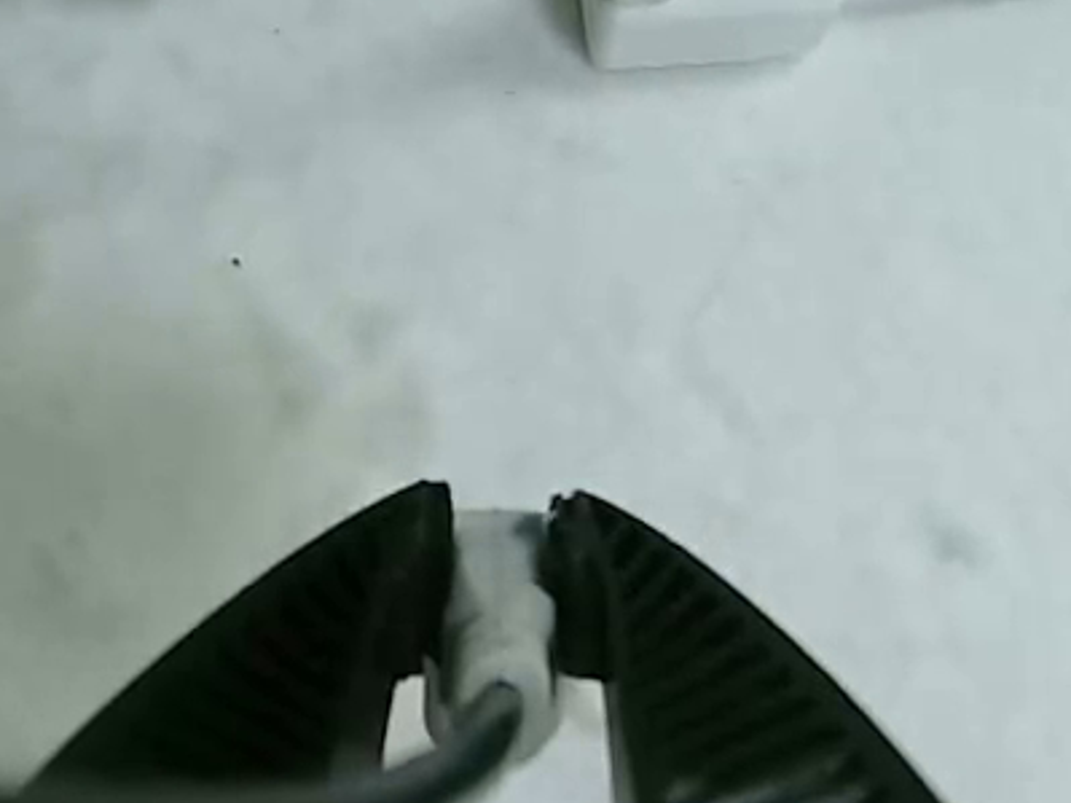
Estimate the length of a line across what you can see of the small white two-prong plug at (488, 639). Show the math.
True size ~ 1.1 cm
Opposite edges: (444, 639), (554, 639)
Size in the image = 554 - 444 = 110 px
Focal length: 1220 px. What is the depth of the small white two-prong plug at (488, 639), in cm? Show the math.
Depth = focal length * true size / size in the image = 1220 * 1.1 / 110 = 12.2 cm
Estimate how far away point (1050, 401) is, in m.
0.233
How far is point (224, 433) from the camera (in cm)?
21.5
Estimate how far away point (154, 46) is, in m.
0.238
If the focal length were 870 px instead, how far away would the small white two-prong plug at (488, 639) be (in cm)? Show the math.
Depth = focal length * true size / size in the image = 870 * 1.1 / 110 = 8.7 cm
